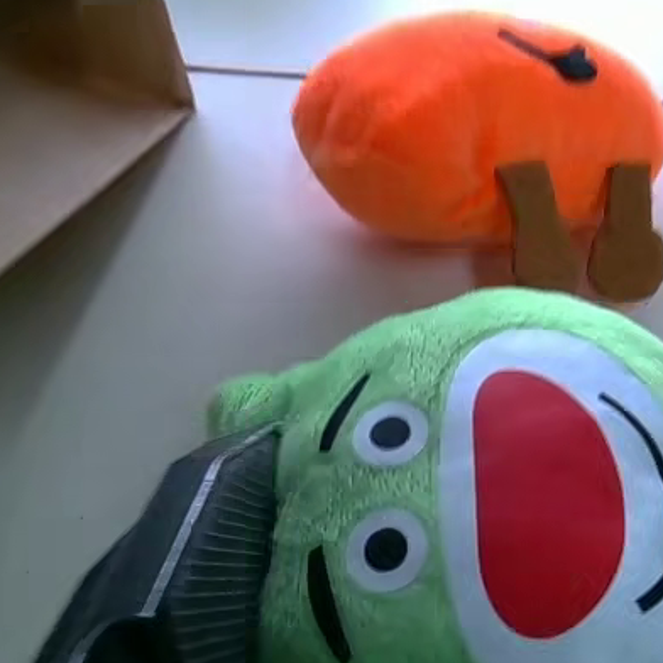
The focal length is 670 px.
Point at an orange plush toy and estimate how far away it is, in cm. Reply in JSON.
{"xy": [462, 129], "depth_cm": 15.1}
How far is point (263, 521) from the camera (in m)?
0.088
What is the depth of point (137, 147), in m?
0.193
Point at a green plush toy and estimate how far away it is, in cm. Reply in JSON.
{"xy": [496, 562], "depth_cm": 7.7}
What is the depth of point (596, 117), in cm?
15.8
